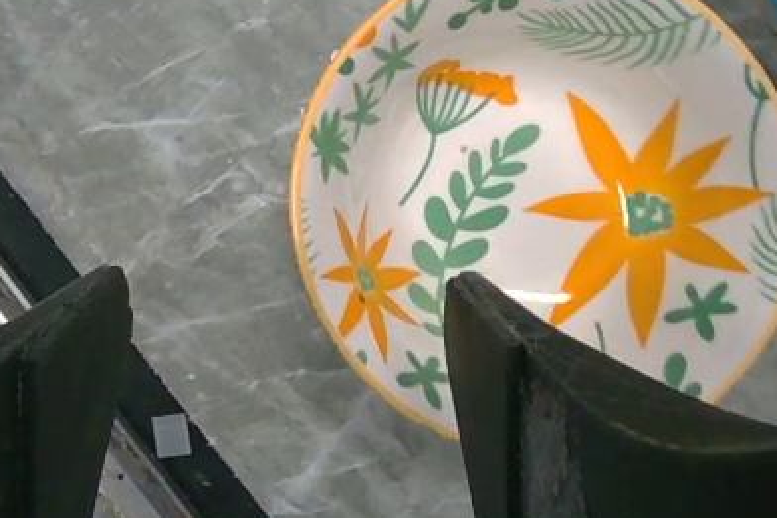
Operator: Suppose the orange floral bowl at <546, 124> gets bumped rightward in the photo. Does that move it toward the centre?
Robot: no
Operator: Splitting the image down the middle, would the left piece hold more or less of the orange floral bowl at <546, 124> than the right piece?
Robot: less
